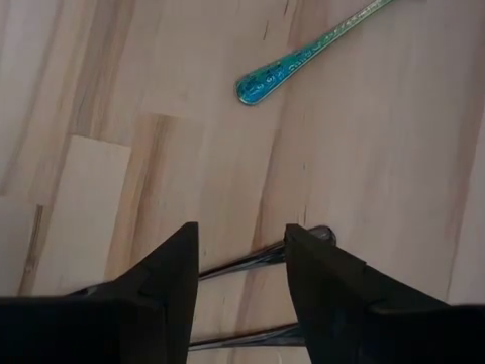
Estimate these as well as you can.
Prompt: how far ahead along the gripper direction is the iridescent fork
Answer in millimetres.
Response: Looks like 136 mm.

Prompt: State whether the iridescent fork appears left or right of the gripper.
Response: Should be right.

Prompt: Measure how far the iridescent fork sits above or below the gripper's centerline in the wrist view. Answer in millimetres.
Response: Should be 43 mm up.

